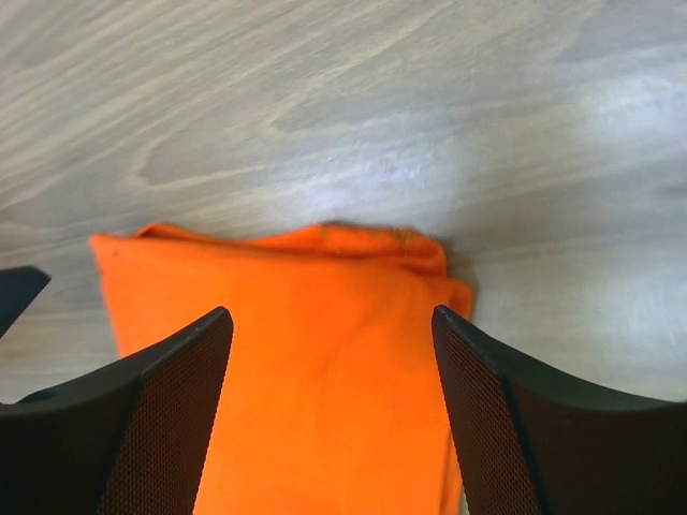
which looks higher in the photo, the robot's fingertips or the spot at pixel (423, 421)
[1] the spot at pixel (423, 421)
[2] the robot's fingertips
2

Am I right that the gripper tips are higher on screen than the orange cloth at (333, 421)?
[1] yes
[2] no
1

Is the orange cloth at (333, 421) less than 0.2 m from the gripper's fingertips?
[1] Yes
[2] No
1

